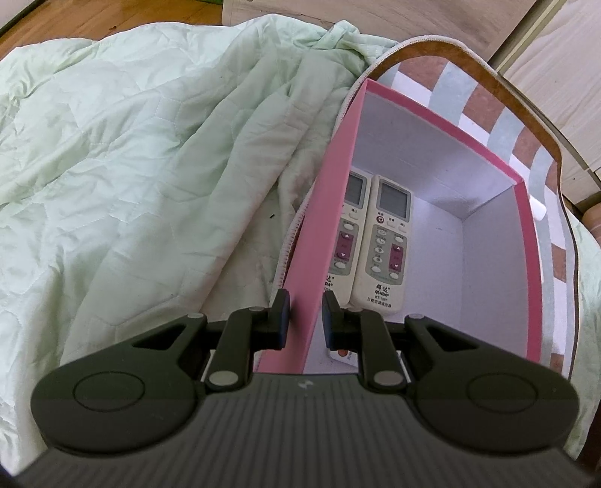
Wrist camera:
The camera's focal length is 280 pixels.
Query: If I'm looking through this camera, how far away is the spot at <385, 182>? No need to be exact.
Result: approx. 29 cm
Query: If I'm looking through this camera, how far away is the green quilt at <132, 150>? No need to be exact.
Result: approx. 24 cm
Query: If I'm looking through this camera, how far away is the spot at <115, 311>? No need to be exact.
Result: approx. 17 cm
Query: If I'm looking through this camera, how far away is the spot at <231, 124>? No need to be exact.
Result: approx. 27 cm
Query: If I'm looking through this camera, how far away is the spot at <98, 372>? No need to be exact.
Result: approx. 5 cm
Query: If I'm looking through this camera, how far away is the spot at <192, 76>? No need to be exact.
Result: approx. 26 cm
